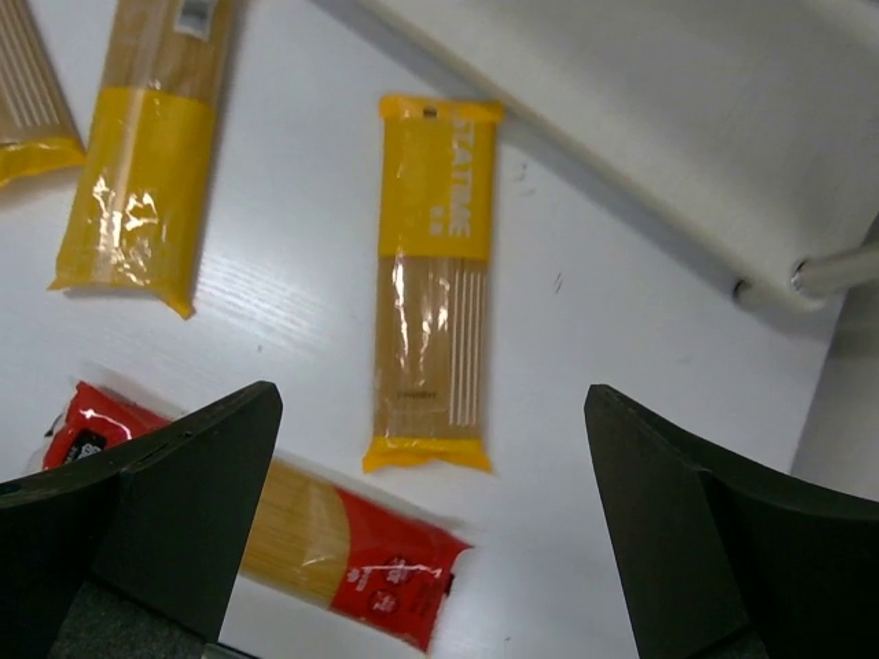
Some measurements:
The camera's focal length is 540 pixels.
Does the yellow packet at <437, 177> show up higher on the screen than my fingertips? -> yes
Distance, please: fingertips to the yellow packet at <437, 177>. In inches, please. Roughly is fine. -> 11
